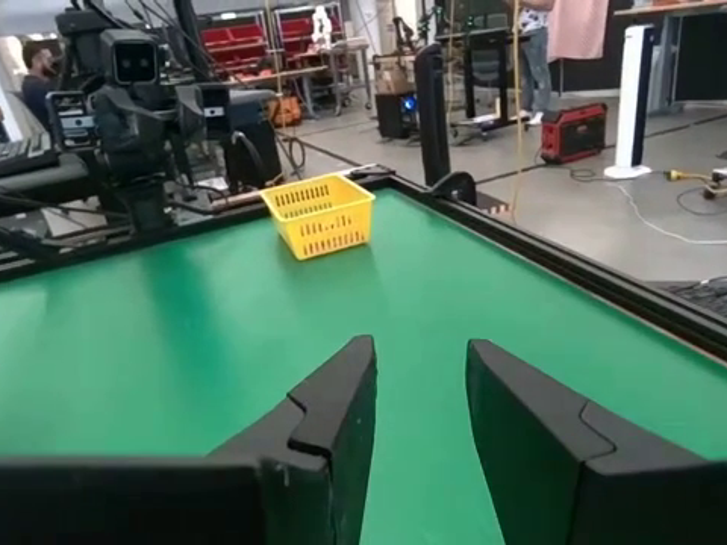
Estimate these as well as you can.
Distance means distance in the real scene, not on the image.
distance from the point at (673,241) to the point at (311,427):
220.9 centimetres
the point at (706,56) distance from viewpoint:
305.8 centimetres
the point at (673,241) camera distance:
189.6 centimetres
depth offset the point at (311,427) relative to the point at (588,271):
-37.2 centimetres
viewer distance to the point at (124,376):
41.5 centimetres
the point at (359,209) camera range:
57.5 centimetres
